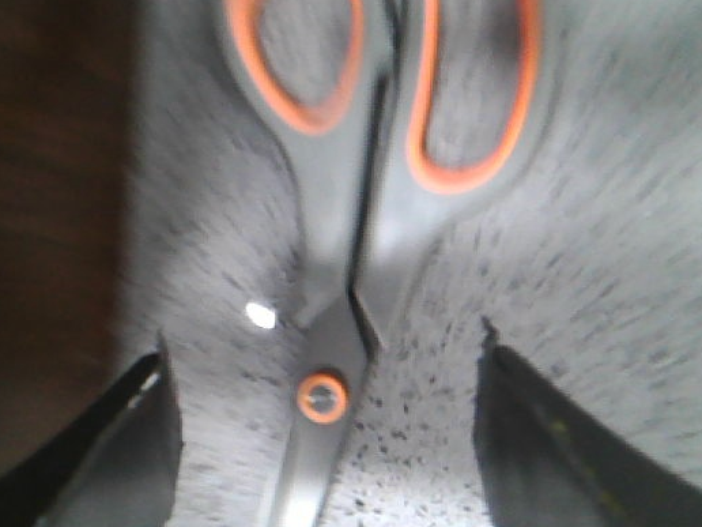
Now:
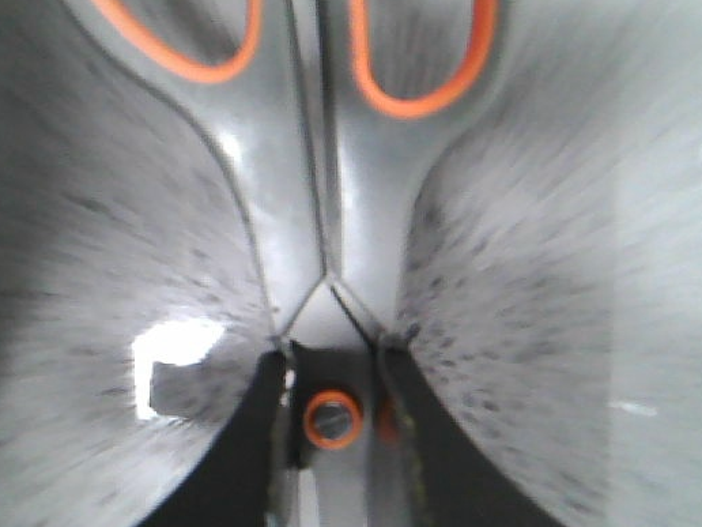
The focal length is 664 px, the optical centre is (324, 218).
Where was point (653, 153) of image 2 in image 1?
out of view
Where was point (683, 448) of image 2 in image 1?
out of view
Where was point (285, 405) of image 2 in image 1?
on the gripper
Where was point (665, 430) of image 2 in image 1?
out of view
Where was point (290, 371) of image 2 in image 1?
on the gripper
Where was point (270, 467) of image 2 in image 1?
on the gripper
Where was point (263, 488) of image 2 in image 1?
on the gripper
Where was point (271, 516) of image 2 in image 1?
on the gripper
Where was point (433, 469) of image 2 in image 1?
on the gripper
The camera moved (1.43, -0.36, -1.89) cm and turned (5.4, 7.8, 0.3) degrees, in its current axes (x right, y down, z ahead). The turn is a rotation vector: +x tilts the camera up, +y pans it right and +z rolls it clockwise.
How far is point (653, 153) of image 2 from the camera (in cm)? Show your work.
In image 1: out of view, so can't triangulate
Depth by eye ~ 17.3 cm
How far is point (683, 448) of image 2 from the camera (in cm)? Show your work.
In image 1: out of view, so can't triangulate
Depth by eye ~ 16.7 cm
